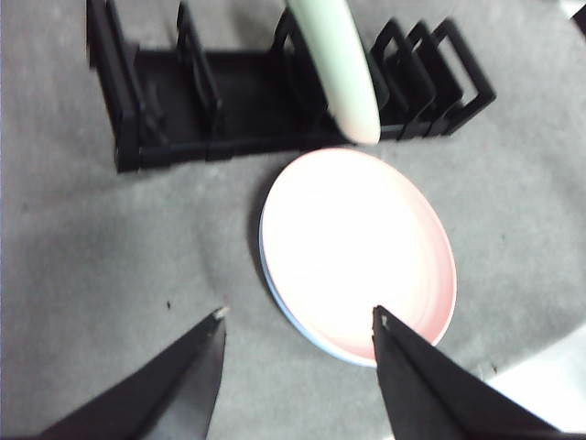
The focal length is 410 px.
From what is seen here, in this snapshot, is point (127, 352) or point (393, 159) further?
point (393, 159)

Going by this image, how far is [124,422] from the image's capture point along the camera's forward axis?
0.231 feet

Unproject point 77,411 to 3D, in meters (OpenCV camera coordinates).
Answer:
(-0.039, 0.034, 0.074)

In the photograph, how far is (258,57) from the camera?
17.02 inches

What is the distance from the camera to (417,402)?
8.5 cm

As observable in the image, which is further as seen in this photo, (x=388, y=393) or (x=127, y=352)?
(x=127, y=352)

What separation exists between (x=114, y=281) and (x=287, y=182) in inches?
6.47

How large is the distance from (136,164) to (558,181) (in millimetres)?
562

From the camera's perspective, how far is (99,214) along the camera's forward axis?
0.320 meters

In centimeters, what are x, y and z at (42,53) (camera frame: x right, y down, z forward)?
(-21.8, -14.2, 35.4)

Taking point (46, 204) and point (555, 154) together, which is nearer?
point (46, 204)

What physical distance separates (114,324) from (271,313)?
0.118 meters

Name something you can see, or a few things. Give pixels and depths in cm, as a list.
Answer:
- rack [173,118]: 36.9 cm
- green plate [340,63]: 30.0 cm
- pink plate [357,248]: 40.7 cm

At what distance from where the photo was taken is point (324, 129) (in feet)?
1.359

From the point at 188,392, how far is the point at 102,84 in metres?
0.343

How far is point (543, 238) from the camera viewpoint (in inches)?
20.83

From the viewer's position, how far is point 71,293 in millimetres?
291

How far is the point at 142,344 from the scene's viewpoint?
0.972 feet
